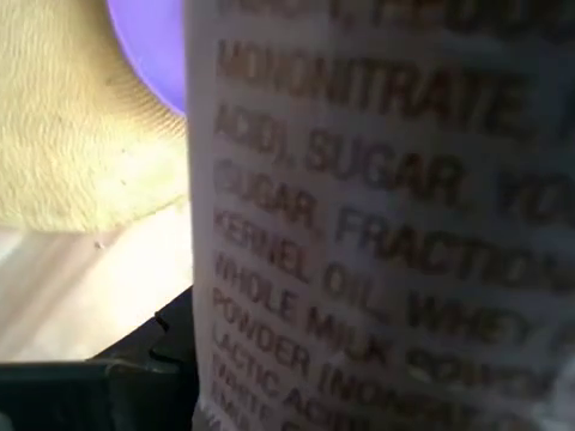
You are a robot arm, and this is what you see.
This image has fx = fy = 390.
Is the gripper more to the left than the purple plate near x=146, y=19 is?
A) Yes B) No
B)
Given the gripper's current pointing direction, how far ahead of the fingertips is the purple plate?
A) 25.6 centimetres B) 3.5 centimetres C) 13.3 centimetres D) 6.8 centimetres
A)
